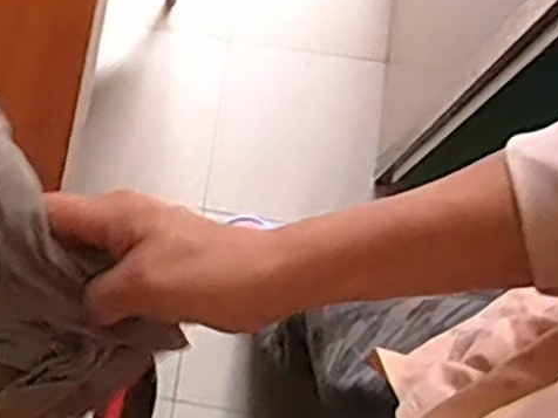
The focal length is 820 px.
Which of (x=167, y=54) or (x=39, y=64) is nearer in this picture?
(x=39, y=64)

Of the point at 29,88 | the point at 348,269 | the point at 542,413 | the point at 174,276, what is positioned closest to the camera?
the point at 542,413

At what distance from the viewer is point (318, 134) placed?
4.642 ft

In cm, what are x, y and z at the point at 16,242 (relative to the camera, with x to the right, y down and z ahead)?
(-10.8, 1.4, 33.1)

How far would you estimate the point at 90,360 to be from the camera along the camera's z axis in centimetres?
37.2

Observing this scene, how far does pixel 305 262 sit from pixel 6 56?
12.09 inches

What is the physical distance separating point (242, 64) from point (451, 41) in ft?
1.538

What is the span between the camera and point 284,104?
1.404 meters

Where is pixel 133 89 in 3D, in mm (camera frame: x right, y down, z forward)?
(-240, -197, 1332)

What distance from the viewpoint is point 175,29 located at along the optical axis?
4.419ft

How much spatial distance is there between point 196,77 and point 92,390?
1.024 m

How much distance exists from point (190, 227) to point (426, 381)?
0.211 metres

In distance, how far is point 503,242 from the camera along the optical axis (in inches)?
14.89

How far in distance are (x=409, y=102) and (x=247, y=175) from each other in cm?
29.4

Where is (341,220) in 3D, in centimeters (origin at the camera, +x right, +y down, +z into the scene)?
(2.6, 0.5, 36.2)

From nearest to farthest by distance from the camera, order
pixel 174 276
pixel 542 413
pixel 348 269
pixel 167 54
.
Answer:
pixel 542 413
pixel 174 276
pixel 348 269
pixel 167 54

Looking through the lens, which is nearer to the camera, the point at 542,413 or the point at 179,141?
the point at 542,413

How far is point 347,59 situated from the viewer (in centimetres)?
141.9

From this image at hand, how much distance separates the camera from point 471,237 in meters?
0.374

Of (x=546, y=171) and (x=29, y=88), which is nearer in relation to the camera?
(x=546, y=171)

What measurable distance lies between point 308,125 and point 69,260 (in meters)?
1.086

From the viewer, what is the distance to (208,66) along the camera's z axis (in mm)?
1367

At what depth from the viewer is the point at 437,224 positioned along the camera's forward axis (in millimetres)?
369
